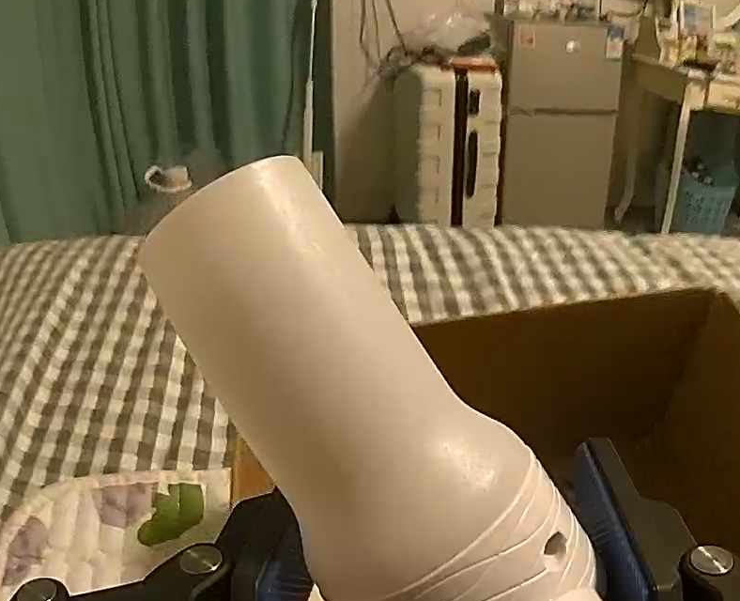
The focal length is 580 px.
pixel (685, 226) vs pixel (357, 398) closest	pixel (357, 398)
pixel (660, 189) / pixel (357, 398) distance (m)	2.17
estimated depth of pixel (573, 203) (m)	1.88
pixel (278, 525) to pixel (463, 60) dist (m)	1.72
